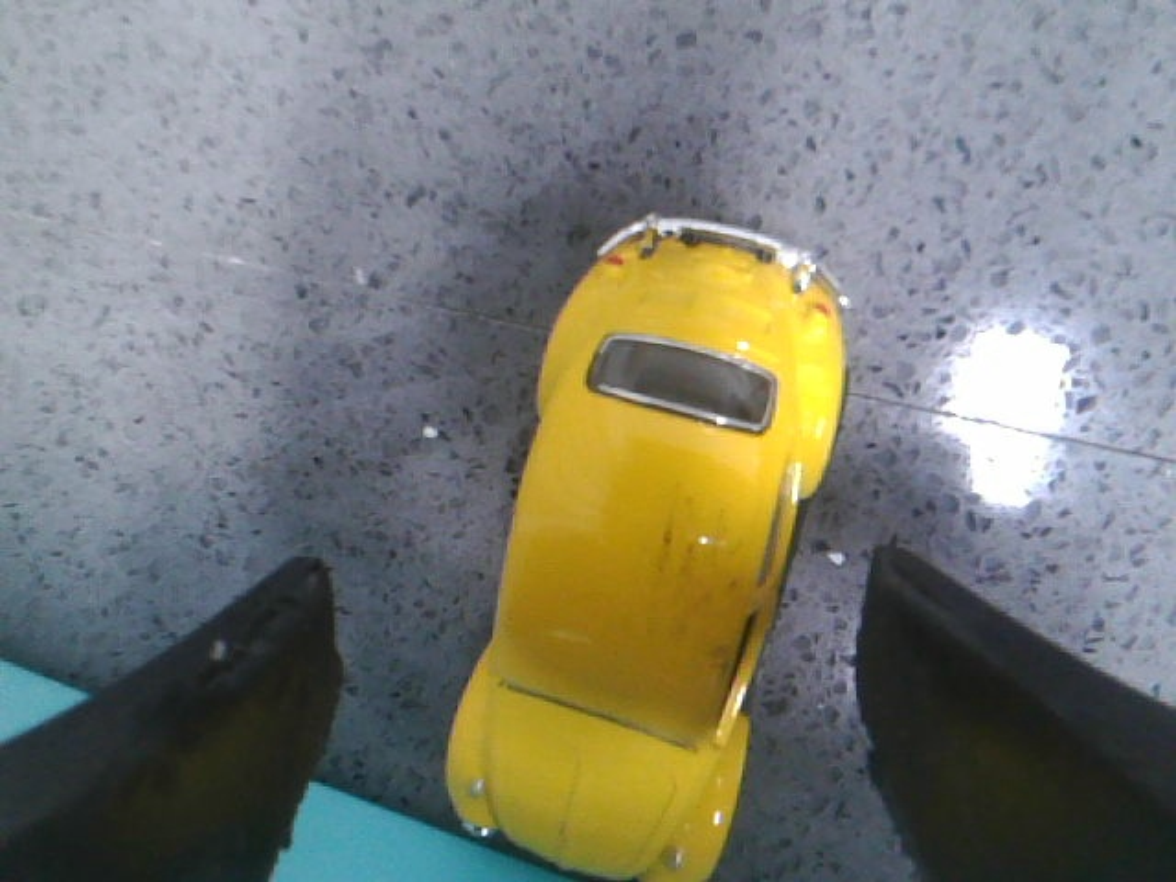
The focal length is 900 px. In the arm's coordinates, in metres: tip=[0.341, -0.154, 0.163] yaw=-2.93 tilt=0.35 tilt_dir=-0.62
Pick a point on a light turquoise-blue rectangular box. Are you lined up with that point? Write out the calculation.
Light turquoise-blue rectangular box: at (370, 851)
Going straight down, the gripper lands at: (593, 649)
Error right in the image: about -0.042 m
Error up in the image: about -0.048 m
Image right, in the arm's axes = (cos(yaw), sin(yaw)) = (cos(-2.93), sin(-2.93)) = (-0.978, -0.210)
Image up, in the arm's axes = (-sin(yaw), cos(yaw)) = (0.210, -0.978)
Move = error right * image right + error up * image up = -0.042 * (-0.978, -0.210) + (-0.048) * (0.210, -0.978) = (0.031, 0.056) m
Goal = tip + move = (0.341, -0.154) + (0.031, 0.056) = (0.372, -0.098) m
Length of the move = sqrt(0.031^2 + 0.056^2) = 0.064 m
Lined up (within 0.02 m)? 0.064 >= 0.02, so no
